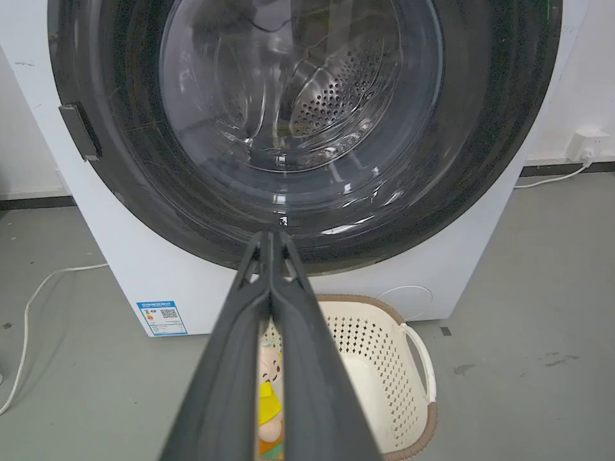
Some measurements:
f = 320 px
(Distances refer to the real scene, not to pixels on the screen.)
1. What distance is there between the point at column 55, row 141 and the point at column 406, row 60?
about 16.5 in
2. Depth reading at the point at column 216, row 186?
about 16.1 in
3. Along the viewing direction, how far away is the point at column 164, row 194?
about 14.4 in
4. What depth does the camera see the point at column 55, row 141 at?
about 13.1 in
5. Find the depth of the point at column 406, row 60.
about 14.1 in
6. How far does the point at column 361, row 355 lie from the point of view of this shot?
about 23.4 in
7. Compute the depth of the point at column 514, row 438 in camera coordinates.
about 20.3 in
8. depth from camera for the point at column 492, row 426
about 20.8 in
